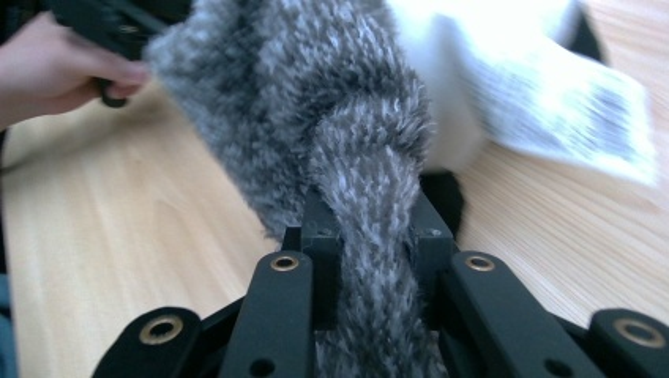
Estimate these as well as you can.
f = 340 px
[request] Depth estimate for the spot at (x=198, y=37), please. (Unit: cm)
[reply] Approximately 8.6cm.
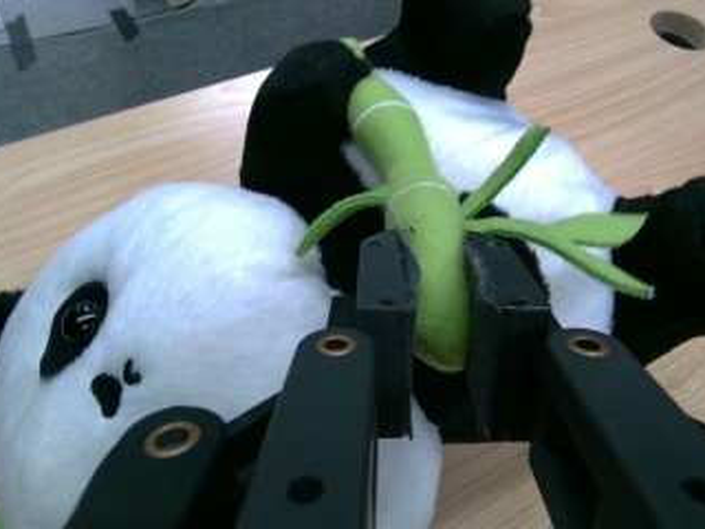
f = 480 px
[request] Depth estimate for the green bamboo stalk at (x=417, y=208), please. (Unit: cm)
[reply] Approximately 11.3cm.
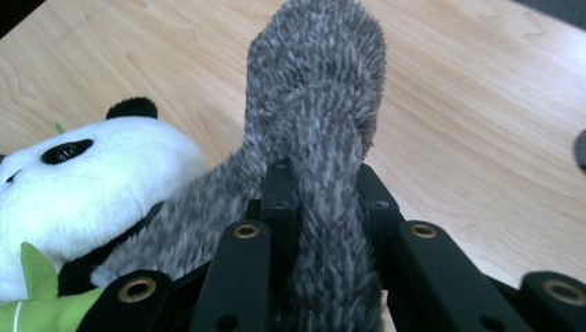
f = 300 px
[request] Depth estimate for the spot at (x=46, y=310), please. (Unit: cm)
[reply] Approximately 11.4cm.
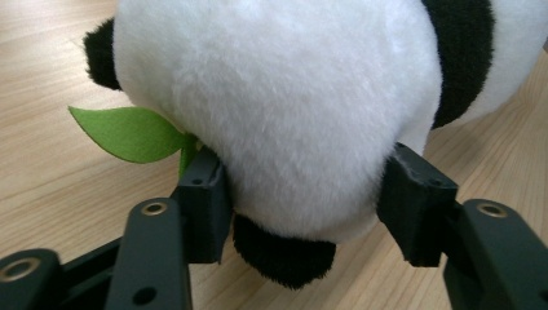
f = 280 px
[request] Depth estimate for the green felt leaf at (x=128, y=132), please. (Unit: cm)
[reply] Approximately 10.0cm.
